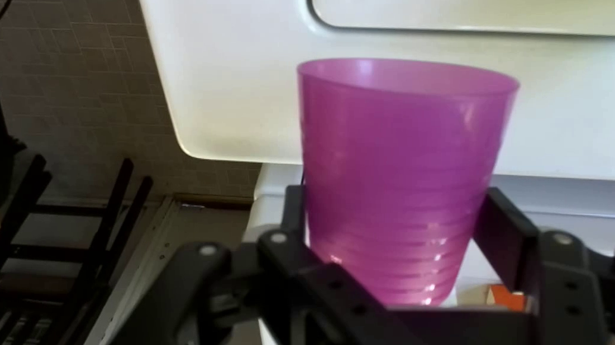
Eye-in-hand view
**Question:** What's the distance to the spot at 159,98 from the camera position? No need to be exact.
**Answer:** 54 in

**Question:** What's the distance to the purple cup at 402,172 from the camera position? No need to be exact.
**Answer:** 5 in

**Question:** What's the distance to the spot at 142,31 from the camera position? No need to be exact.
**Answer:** 49 in

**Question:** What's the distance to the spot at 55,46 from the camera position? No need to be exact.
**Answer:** 50 in

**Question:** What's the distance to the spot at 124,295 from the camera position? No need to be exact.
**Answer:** 53 in

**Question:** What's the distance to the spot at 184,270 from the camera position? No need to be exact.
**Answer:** 4 in

